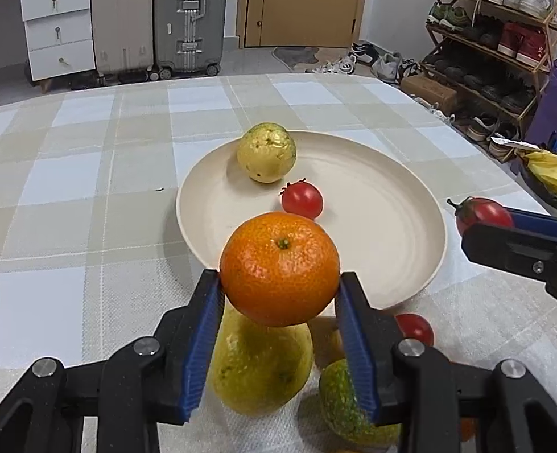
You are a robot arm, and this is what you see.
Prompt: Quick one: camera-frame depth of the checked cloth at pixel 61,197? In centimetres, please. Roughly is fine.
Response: Maybe 26 cm.

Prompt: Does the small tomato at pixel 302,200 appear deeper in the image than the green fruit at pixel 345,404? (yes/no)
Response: yes

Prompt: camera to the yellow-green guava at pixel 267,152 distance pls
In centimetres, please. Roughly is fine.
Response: Close to 27 cm.

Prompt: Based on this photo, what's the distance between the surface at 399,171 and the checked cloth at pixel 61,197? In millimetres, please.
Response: roughly 297 mm

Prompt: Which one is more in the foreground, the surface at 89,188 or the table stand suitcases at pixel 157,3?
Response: I'd say the surface at 89,188.

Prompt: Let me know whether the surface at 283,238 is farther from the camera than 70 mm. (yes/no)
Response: yes

